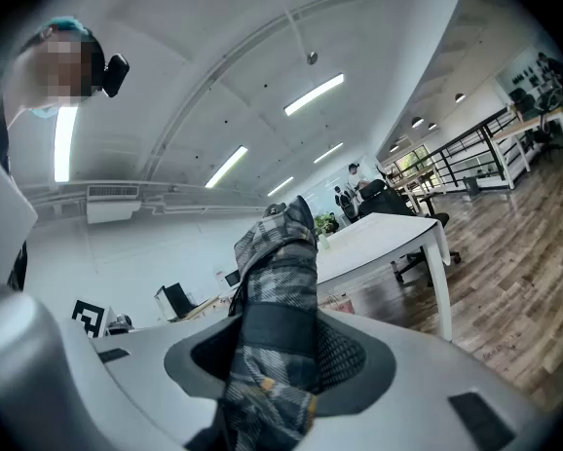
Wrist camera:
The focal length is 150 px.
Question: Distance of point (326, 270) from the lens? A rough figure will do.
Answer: 0.7 meters

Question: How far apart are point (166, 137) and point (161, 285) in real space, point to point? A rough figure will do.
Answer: 2.9 meters

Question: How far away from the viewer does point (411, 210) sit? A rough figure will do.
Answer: 1.4 meters

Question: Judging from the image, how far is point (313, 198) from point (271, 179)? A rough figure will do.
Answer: 2.2 meters

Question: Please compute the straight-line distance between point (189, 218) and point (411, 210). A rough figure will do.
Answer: 4.9 meters

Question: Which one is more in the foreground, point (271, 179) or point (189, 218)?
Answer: point (189, 218)

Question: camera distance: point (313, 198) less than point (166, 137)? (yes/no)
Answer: no

